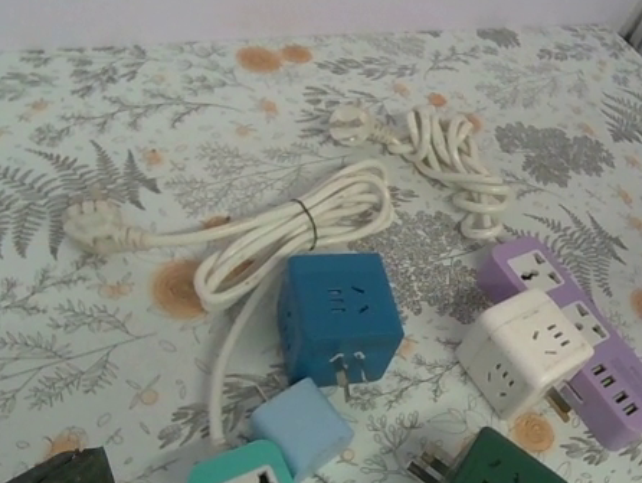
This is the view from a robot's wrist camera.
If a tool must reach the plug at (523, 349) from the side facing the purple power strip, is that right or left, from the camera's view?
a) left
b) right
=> b)
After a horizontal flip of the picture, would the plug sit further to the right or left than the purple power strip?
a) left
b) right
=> b)
